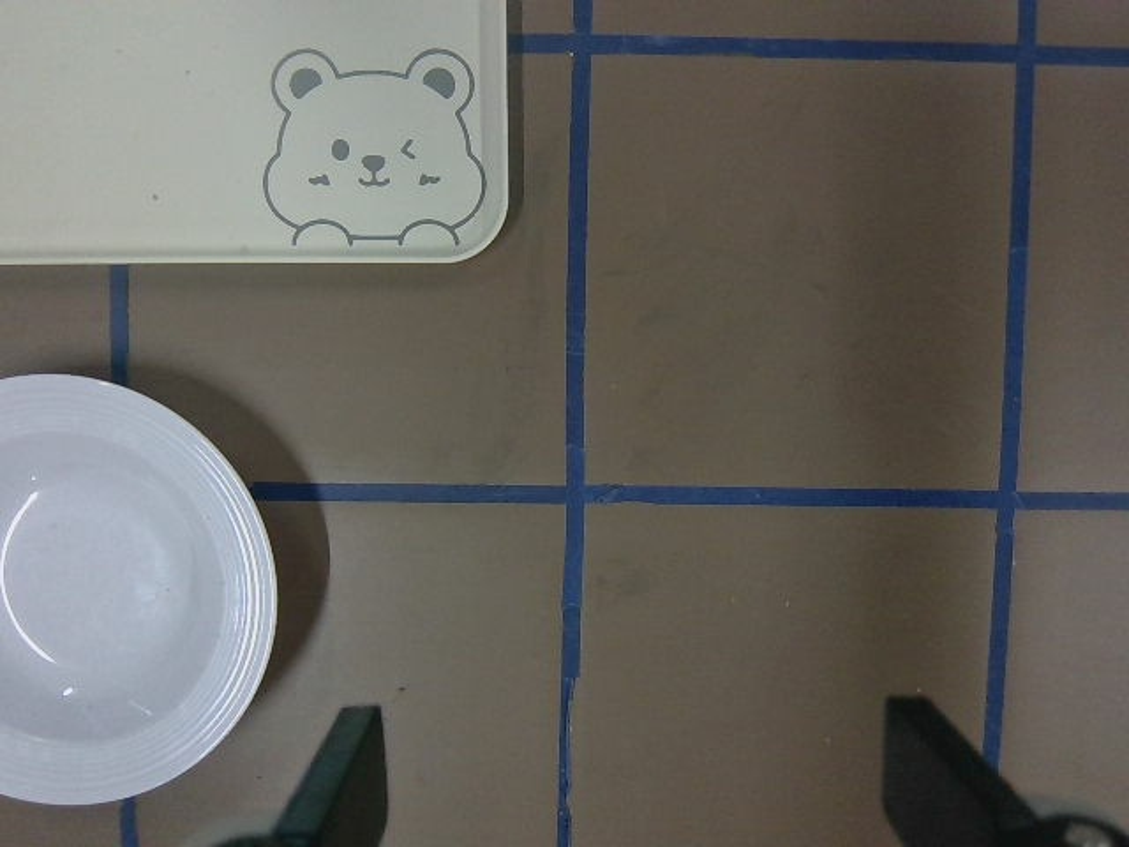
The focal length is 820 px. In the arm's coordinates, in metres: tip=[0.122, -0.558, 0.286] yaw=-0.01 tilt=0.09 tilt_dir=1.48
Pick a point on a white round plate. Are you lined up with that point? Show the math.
White round plate: pixel (138, 600)
Going straight down, the gripper lands at: (590, 527)
Error right in the picture ≈ -0.241 m
Error up in the picture ≈ -0.034 m
Picture right, in the arm's axes = (cos(yaw), sin(yaw)) = (cos(-0.01), sin(-0.01)) = (1.000, -0.010)
Picture up, in the arm's axes = (-sin(yaw), cos(yaw)) = (0.010, 1.000)
Move = error right * picture right + error up * picture up = -0.241 * (1.000, -0.010) + (-0.034) * (0.010, 1.000) = (-0.241, -0.032) m
Goal = tip + move = (0.122, -0.558) + (-0.241, -0.032) = (-0.119, -0.590) m
Length of the move = sqrt((-0.241)^2 + (-0.032)^2) = 0.243 m
Lined up (within 0.02 m)? 0.243 >= 0.02, so no
